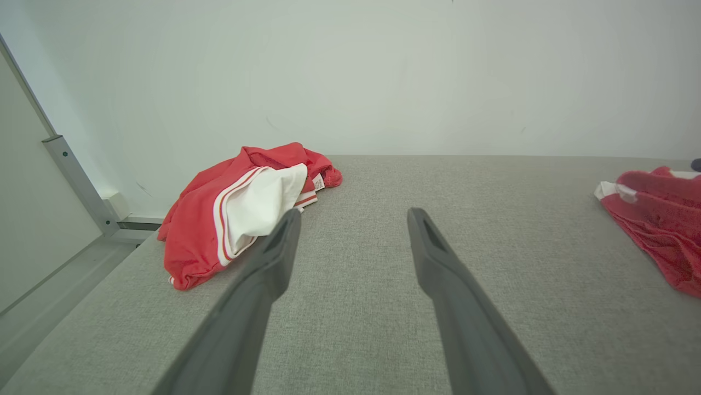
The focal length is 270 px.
Operator: What depth does the camera see the spot at pixel (240, 67) at in millimeters?
Robot: 589
Operator: Tell me how far into the scene the spot at pixel (146, 271) sits, measured from the camera. In millimeters, please.
Robot: 279
Operator: Who's closer to the camera, the spot at pixel (555, 142) or the spot at pixel (389, 278)?
Robot: spot at pixel (389, 278)
Operator: Depth estimate for the spot at pixel (214, 200), please. In millimeters, please.
Robot: 278
Operator: How distant is the spot at pixel (478, 80) from the spot at pixel (389, 278) in millimeters?
Robot: 504
Operator: What's the 3D distance the spot at pixel (555, 142) to the spot at pixel (214, 200) in millimeters?
Robot: 686
Operator: Guess how far the spot at pixel (394, 13) is from the lens. In millimeters, please.
Robot: 504
